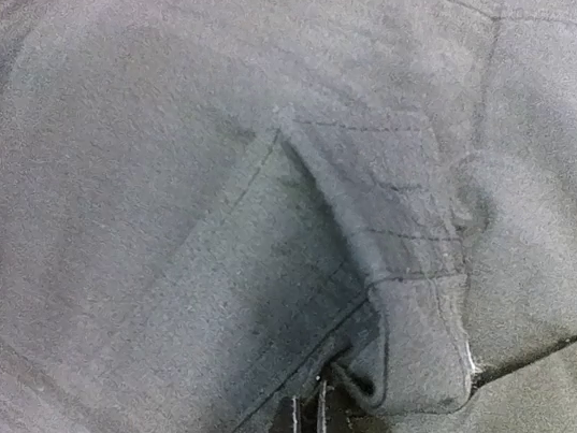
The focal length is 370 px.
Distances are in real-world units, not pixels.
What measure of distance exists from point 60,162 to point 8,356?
0.280 ft

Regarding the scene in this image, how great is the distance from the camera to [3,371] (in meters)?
0.117

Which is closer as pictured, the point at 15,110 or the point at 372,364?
the point at 372,364

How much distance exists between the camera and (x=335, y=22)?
0.124m

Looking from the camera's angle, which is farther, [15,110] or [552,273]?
[15,110]

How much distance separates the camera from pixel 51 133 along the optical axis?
0.129 metres

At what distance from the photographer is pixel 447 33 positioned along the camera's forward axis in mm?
119

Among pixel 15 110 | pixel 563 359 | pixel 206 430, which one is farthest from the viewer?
pixel 15 110

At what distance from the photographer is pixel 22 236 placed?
125mm

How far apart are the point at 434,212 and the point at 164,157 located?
0.090 m

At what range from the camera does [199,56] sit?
0.127 meters

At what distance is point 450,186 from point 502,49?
0.195 ft

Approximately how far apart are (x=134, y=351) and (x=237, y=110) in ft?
0.294

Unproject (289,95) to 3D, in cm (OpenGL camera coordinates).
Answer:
(0.0, 4.1, -12.0)

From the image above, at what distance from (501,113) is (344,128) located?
0.054m

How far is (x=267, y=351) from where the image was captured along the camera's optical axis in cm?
10.8

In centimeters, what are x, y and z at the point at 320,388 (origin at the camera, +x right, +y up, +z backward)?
(0.9, -4.9, -9.9)

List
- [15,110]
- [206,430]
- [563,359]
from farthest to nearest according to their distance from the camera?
[15,110]
[206,430]
[563,359]

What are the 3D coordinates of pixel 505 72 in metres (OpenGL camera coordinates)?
(0.075, 0.050, -0.107)

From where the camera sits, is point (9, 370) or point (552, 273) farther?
point (9, 370)

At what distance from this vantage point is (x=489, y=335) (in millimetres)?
93

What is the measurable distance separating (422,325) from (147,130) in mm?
112

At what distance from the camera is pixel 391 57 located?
0.392ft
